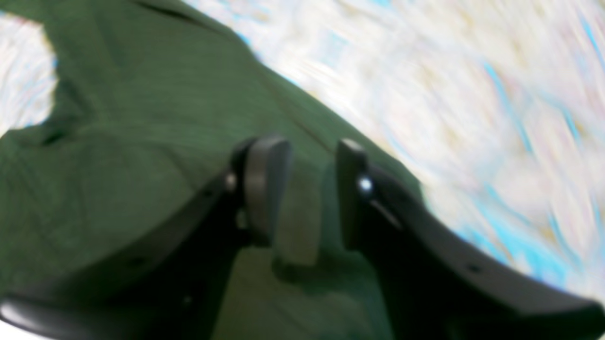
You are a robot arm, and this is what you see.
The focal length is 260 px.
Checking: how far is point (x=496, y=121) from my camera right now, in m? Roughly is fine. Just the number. 0.18
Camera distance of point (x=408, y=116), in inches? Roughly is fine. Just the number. 8
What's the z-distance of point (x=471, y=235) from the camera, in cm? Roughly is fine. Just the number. 18
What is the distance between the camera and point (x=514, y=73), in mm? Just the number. 185
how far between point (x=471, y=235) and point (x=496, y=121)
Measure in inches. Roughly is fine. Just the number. 3
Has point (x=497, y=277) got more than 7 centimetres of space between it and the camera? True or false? false
